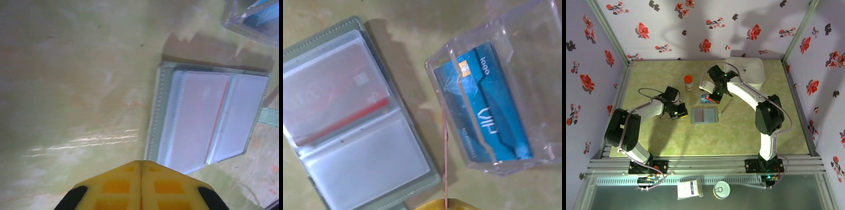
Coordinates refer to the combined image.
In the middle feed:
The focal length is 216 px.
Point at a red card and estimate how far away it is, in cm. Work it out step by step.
Position in the image: (324, 97)
Opposite edges: (312, 61), (344, 125)
Span in the image = sqrt((344 - 312)**2 + (125 - 61)**2) = 72 px
Physical span ~ 5.7 cm
Depth = focal length * physical span / span in the image = 216 * 5.7 / 72 = 17.1 cm
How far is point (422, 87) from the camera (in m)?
0.19
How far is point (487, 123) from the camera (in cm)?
16.5
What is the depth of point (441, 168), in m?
0.20
